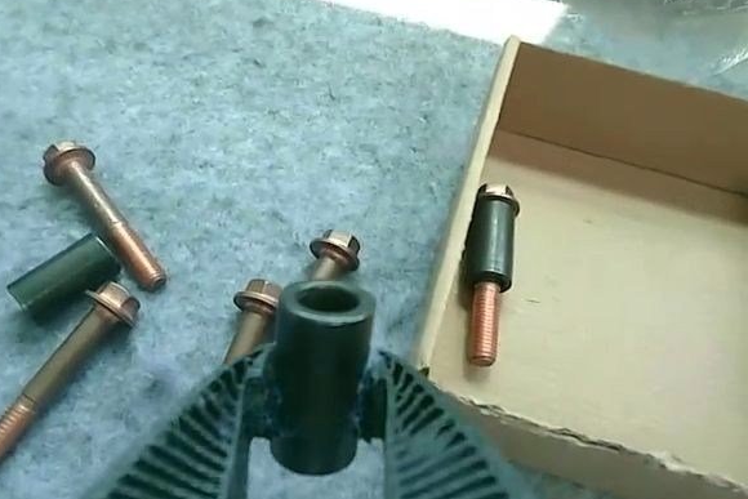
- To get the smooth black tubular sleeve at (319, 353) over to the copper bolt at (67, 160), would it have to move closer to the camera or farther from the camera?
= farther
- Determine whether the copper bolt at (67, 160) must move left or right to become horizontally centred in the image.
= right
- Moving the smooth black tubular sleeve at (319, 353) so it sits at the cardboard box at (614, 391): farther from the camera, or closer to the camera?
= farther
